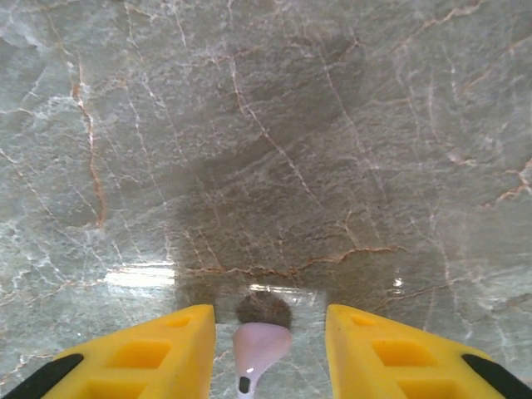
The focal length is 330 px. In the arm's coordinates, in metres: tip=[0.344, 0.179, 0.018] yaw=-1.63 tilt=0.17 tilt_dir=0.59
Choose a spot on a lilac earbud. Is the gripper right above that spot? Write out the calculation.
Lilac earbud: at (261, 344)
Where the gripper would land: (270, 319)
Error right in the picture ≈ -0.002 m
Error up in the picture ≈ -0.004 m
Picture right, in the arm's axes = (cos(yaw), sin(yaw)) = (cos(-1.63), sin(-1.63)) = (-0.059, -0.998)
Picture up, in the arm's axes = (-sin(yaw), cos(yaw)) = (0.998, -0.059)
Move = error right × picture right + error up × picture up = -0.002 × (-0.059, -0.998) + (-0.004) × (0.998, -0.059) = (-0.004, 0.002) m
Goal = tip + move = (0.344, 0.179) + (-0.004, 0.002) = (0.340, 0.181) m
Distance to move = √((-0.004)² + 0.002²) = 0.004 m
Lined up (within 0.02 m)? 0.004 < 0.02, so yes
